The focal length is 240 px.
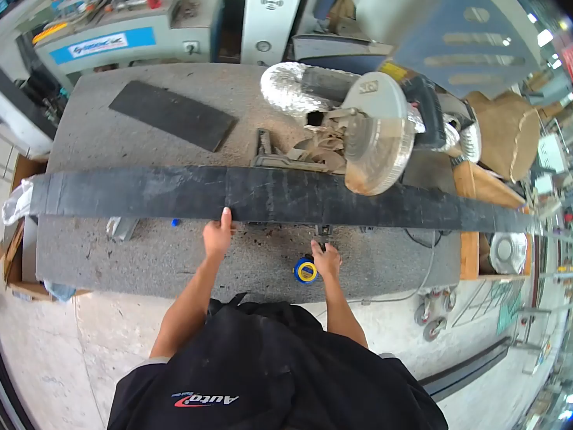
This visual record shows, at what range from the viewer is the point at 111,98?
2.171 feet

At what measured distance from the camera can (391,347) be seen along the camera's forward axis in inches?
63.22

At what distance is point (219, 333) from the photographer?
0.334 meters

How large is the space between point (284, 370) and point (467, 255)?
1.141m

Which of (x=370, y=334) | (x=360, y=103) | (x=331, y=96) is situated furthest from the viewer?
(x=370, y=334)

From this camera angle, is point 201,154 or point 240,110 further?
point 240,110

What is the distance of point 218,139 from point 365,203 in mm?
511

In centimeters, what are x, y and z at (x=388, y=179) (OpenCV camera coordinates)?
(19.4, -6.7, 42.1)

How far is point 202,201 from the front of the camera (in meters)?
0.599

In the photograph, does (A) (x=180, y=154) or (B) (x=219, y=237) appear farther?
(A) (x=180, y=154)

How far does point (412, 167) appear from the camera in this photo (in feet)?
3.188

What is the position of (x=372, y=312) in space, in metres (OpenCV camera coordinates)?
(0.666, 0.712, 1.606)

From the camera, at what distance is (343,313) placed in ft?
1.748

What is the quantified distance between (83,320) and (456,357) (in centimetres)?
341.6

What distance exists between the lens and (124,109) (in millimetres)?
669

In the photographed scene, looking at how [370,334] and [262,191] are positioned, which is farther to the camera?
[370,334]

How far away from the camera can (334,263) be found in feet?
2.165

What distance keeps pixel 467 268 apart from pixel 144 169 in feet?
4.711

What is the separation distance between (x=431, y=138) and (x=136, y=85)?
38.08 inches

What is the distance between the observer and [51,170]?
0.558 m

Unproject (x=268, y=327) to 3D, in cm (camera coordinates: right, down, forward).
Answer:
(-2.5, 17.8, 34.9)

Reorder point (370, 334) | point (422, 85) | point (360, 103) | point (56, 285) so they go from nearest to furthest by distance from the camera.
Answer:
point (422, 85), point (360, 103), point (56, 285), point (370, 334)

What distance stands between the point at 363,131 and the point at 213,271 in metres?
0.444
